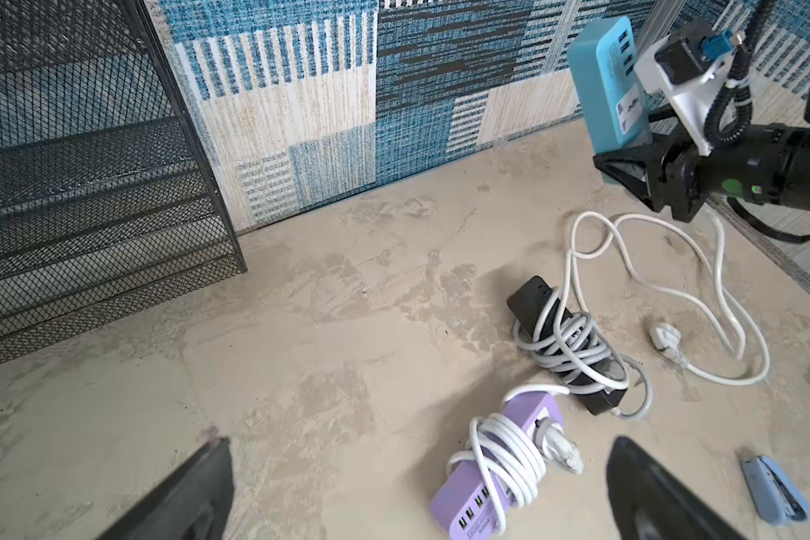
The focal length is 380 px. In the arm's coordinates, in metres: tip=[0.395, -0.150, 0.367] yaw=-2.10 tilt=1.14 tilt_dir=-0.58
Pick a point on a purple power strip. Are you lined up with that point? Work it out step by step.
Purple power strip: pixel (464, 512)
Where the gripper would land, going straight down: (383, 531)
Offset right in the picture ~ 0.068 m
Offset up in the picture ~ 0.011 m
Picture right, in the arm's axes = (cos(yaw), sin(yaw)) = (cos(-2.10), sin(-2.10)) = (-0.505, -0.863)
Picture up, in the arm's axes = (-sin(yaw), cos(yaw)) = (0.863, -0.505)
Move = offset right * picture right + offset up * picture up = 0.068 * (-0.505, -0.863) + 0.011 * (0.863, -0.505) = (-0.025, -0.064) m
Goal = tip + move = (0.395, -0.150) + (-0.025, -0.064) = (0.370, -0.214) m
Distance to move = sqrt((-0.025)**2 + (-0.064)**2) = 0.069 m
Lined up (within 0.02 m)? 0.069 >= 0.02, so no
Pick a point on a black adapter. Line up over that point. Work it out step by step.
Black adapter: pixel (532, 296)
Where the gripper would land, going straight down: (383, 531)
Offset right in the picture ~ 0.165 m
Offset up in the picture ~ 0.215 m
Picture right, in the arm's axes = (cos(yaw), sin(yaw)) = (cos(-2.10), sin(-2.10)) = (-0.505, -0.863)
Picture up, in the arm's axes = (-sin(yaw), cos(yaw)) = (0.863, -0.505)
Move = offset right * picture right + offset up * picture up = 0.165 * (-0.505, -0.863) + 0.215 * (0.863, -0.505) = (0.102, -0.251) m
Goal = tip + move = (0.395, -0.150) + (0.102, -0.251) = (0.497, -0.401) m
Distance to move = sqrt(0.102**2 + (-0.251)**2) = 0.271 m
Lined up to begin with (within 0.02 m)? 0.271 >= 0.02, so no
